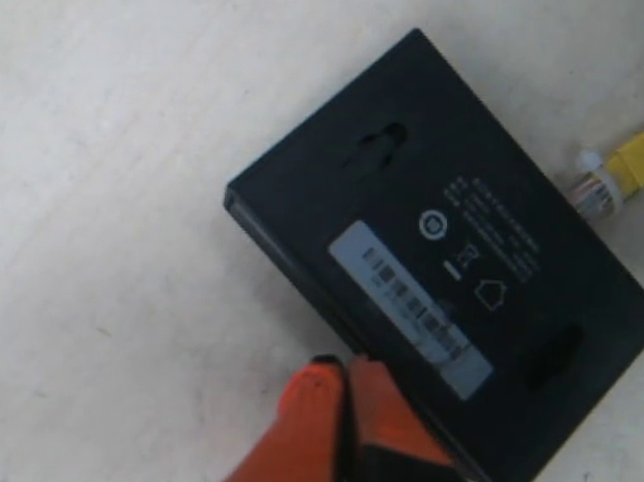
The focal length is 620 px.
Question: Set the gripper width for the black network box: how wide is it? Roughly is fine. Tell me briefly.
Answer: 55 millimeters or so.

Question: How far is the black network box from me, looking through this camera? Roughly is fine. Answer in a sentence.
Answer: It's roughly 126 millimeters from the lens.

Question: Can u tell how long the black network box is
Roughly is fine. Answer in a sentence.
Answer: It's about 82 millimeters long.

